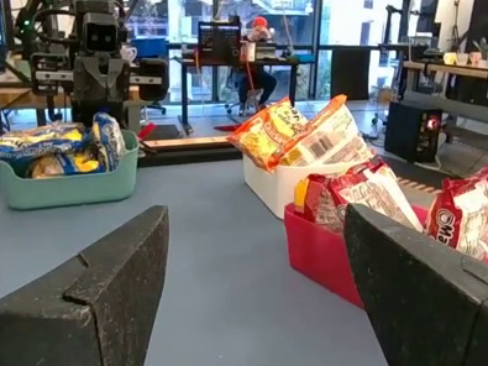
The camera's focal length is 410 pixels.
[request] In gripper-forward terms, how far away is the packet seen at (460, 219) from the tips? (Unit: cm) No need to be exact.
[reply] 17
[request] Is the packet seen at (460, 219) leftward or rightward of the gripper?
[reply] right
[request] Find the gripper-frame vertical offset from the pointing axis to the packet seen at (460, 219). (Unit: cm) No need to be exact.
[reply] down: 9
